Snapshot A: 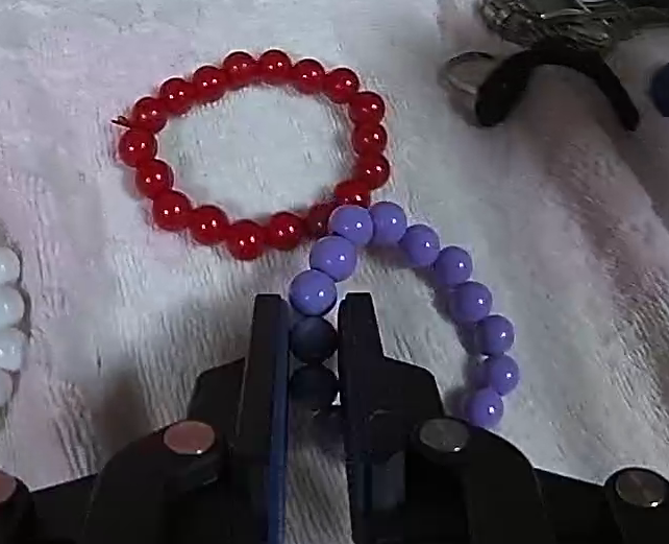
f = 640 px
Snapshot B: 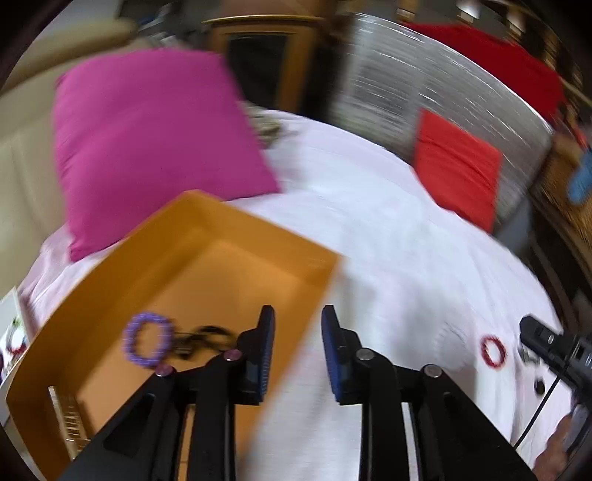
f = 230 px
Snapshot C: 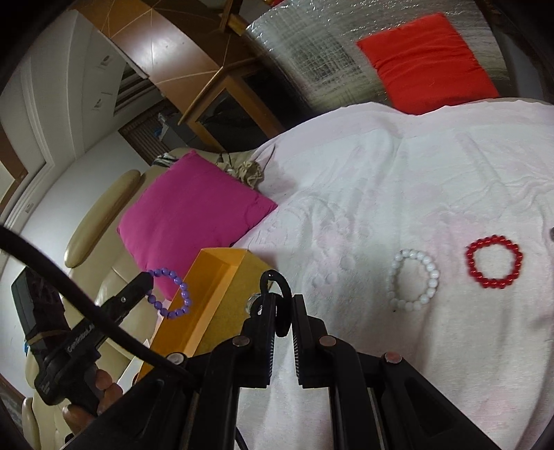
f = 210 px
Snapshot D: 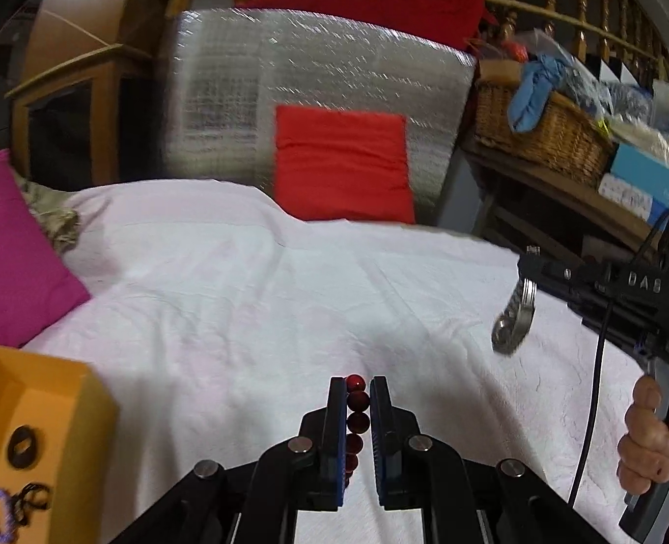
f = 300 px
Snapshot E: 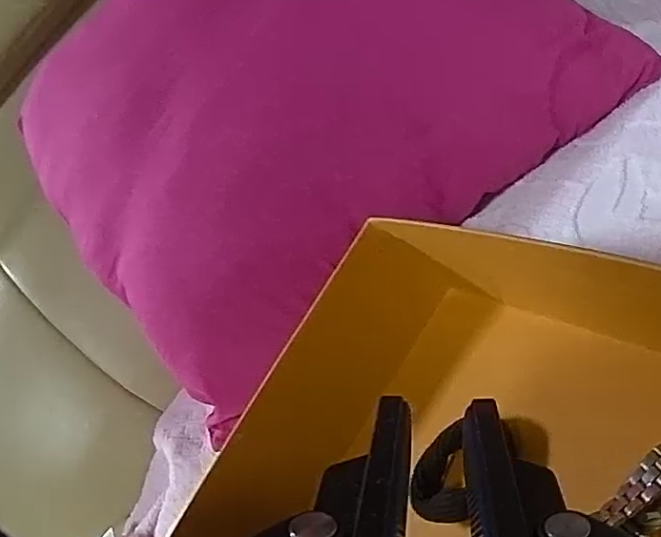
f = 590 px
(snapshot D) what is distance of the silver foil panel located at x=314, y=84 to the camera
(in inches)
approx. 31.4 inches

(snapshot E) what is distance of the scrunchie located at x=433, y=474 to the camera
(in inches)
approx. 8.7 inches

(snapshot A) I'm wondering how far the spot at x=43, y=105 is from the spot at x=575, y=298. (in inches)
approx. 5.6 inches

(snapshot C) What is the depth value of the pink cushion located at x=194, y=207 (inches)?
approx. 19.6 inches

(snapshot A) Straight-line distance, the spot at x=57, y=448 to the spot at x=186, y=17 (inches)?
approx. 4.7 inches

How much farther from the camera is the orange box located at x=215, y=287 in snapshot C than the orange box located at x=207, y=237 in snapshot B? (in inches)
5.6 inches

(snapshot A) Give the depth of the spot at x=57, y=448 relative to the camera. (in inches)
approx. 4.7 inches

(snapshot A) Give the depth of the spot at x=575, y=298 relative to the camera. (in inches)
approx. 6.0 inches

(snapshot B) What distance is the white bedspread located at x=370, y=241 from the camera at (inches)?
approx. 13.5 inches

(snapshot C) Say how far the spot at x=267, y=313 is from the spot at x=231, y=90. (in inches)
approx. 35.2 inches

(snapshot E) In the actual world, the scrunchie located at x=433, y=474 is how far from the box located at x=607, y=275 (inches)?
approx. 4.3 inches

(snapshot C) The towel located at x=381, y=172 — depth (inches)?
approx. 12.8 inches

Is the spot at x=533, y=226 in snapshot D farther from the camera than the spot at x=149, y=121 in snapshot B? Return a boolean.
true

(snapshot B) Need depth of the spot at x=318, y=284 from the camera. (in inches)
approx. 9.7 inches

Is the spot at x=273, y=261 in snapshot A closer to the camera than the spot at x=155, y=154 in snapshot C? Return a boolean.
true

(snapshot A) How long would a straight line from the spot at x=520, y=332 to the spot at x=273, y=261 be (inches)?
approx. 2.4 inches

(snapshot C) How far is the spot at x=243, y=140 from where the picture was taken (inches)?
approx. 36.0 inches

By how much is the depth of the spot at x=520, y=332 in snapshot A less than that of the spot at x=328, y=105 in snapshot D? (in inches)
27.3 inches

